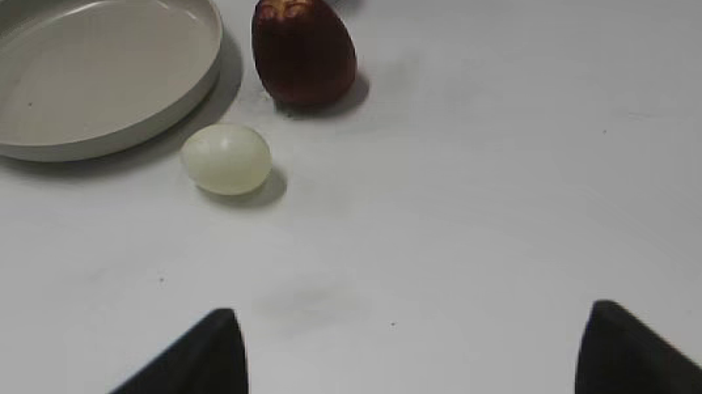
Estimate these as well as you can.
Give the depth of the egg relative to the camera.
Around 14.8 in
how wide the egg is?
Around 2.1 in
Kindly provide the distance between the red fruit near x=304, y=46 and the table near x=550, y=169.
Around 6.9 in
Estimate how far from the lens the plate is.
Around 19.0 in
